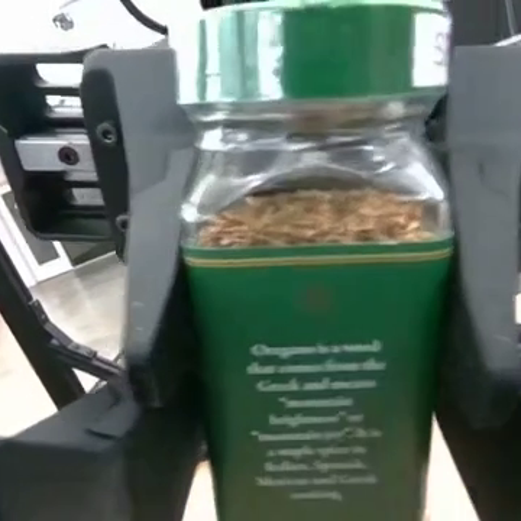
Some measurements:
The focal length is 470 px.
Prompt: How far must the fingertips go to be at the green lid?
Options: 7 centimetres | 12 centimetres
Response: 7 centimetres

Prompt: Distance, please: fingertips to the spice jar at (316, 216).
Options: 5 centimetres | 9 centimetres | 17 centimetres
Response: 5 centimetres

